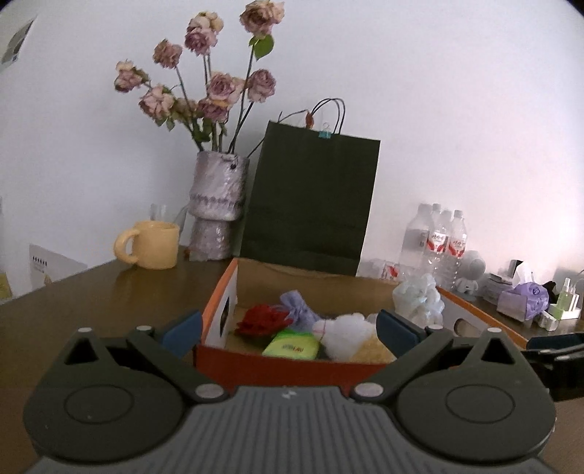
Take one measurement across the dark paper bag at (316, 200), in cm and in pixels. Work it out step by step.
Physical span ≈ 24.9 cm
Edges: (252, 189), (369, 209)
Span in the image = √((369 − 252)² + (209 − 189)²) = 119 px
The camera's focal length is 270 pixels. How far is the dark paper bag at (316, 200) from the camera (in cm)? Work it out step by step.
Depth = focal length × physical span / span in the image = 270 × 24.9 / 119 = 56.5 cm
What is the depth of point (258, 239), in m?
0.578
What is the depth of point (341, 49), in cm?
60.3
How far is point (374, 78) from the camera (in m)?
0.613
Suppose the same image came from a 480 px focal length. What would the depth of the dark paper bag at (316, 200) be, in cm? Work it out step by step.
Depth = focal length × physical span / span in the image = 480 × 24.9 / 119 = 100.4 cm
